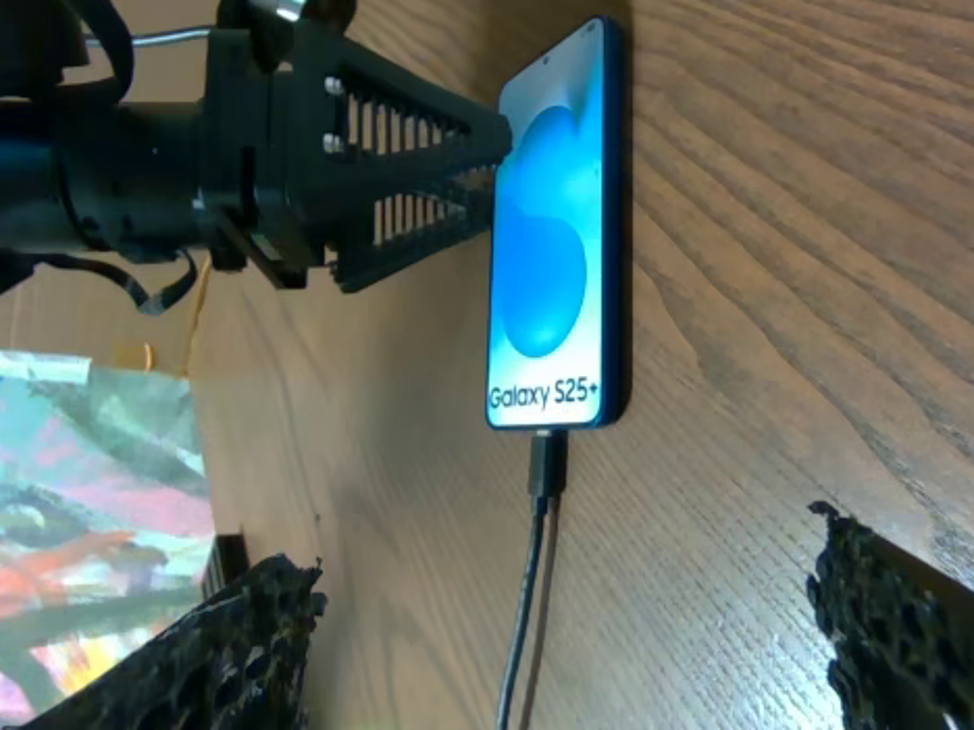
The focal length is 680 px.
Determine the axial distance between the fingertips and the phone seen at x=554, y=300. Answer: 0.166m forward.
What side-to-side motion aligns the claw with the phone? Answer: Something like 0.006m right.
